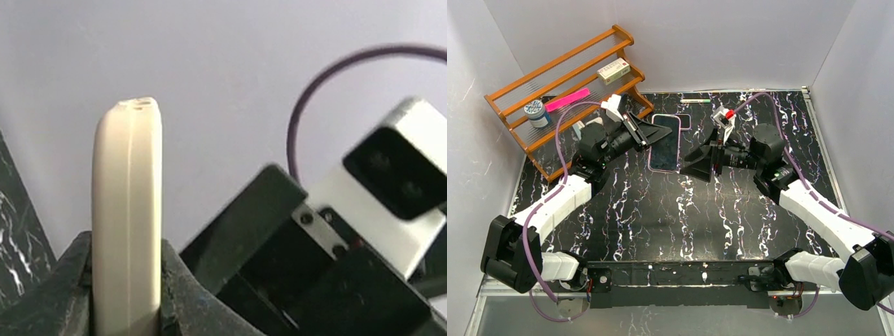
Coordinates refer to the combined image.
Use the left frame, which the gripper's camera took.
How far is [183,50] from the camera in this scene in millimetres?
719

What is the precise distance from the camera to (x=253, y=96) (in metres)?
0.728

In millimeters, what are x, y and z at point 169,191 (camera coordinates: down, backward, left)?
(32, -769, 77)

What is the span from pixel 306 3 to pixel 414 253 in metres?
0.482

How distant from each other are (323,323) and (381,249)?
43 mm

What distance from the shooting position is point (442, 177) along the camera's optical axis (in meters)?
0.243

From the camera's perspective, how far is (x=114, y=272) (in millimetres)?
99

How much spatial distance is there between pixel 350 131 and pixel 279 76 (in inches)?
4.45

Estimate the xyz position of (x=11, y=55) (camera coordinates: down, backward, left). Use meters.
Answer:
(-0.153, -0.728, 0.288)

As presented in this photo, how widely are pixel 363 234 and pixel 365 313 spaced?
1.41 inches

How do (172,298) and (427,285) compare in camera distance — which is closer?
(172,298)

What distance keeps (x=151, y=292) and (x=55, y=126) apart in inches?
27.25

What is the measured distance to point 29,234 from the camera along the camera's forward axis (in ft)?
2.302

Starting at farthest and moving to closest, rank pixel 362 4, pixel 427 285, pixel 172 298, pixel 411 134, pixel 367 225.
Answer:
pixel 362 4
pixel 427 285
pixel 367 225
pixel 411 134
pixel 172 298

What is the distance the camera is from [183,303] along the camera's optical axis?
0.316ft

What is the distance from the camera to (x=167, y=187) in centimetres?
76.8

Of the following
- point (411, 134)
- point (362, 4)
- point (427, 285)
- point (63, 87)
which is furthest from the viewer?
point (63, 87)

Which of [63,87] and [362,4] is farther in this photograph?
[63,87]

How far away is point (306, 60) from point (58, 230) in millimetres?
402

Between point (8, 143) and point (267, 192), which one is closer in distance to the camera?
point (267, 192)

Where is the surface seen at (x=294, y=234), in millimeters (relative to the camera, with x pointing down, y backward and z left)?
(31, -269, -32)

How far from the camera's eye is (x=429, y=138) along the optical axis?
245mm

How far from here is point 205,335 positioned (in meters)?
0.082
